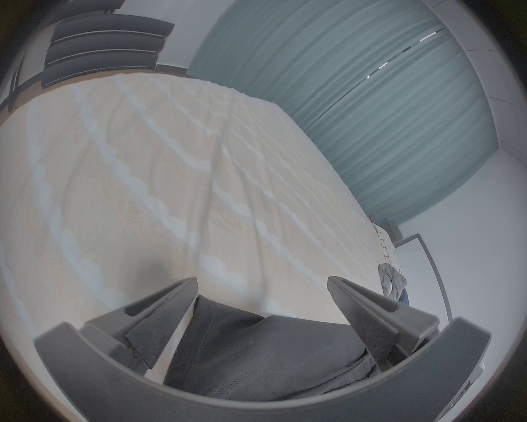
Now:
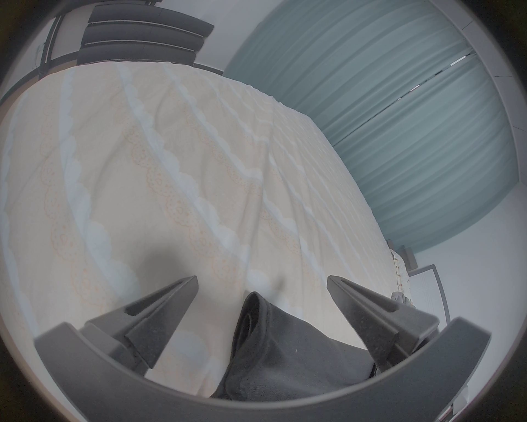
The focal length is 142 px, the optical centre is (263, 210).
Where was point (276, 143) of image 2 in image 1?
[232, 134]
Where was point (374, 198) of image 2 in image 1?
[351, 177]
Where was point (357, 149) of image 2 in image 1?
[328, 131]
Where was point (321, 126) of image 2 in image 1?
[290, 112]
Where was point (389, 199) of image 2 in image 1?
[365, 175]
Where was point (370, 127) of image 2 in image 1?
[339, 107]
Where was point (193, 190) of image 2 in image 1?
[142, 190]
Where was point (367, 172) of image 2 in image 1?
[341, 152]
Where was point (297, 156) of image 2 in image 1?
[256, 144]
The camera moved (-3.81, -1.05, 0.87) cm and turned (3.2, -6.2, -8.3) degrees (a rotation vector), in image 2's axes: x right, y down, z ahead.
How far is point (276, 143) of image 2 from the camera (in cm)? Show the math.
Match in image 1: (232, 134)
Lens distortion: too large to triangulate
Depth by eye ≈ 26.8 cm
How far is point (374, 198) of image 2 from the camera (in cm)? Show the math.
Match in image 1: (351, 177)
Lens distortion: too large to triangulate
Depth by eye ≈ 125.6 cm
